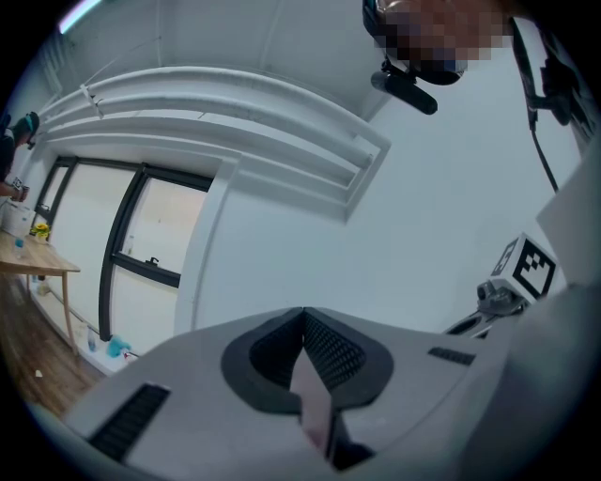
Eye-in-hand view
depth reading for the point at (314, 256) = 973 mm
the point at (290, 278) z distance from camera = 881 mm
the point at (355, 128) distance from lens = 713 mm
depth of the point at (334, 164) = 1091 mm
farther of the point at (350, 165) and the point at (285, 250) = The point at (350, 165)
